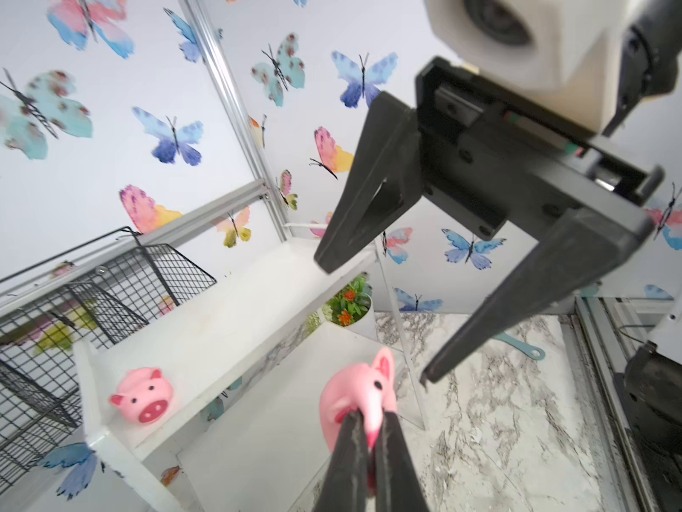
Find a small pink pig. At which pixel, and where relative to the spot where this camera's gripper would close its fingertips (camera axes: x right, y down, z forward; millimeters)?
[360,398], offset (-2, -10, -4)

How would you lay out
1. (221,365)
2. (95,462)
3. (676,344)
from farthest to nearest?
(95,462) → (676,344) → (221,365)

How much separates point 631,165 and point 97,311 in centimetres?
63.8

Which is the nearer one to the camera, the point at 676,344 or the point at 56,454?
the point at 676,344

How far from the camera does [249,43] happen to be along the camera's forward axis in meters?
0.658

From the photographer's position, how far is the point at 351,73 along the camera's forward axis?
0.597 meters

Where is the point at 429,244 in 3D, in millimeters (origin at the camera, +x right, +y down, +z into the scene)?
(230, -27, 721)

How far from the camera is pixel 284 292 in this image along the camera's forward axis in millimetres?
327

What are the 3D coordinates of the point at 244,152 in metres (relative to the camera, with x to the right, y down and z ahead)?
(-0.243, -0.247, 0.765)

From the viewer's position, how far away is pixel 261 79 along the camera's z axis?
2.246 feet

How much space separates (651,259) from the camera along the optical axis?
525 mm

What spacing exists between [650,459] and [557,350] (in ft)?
0.697

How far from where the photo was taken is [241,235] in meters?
0.750

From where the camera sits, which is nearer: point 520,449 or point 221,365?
point 221,365

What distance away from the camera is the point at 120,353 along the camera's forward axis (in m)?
0.318

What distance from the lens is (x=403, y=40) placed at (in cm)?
53.1

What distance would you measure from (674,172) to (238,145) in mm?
898

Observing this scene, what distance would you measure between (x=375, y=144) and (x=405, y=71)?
1.801ft
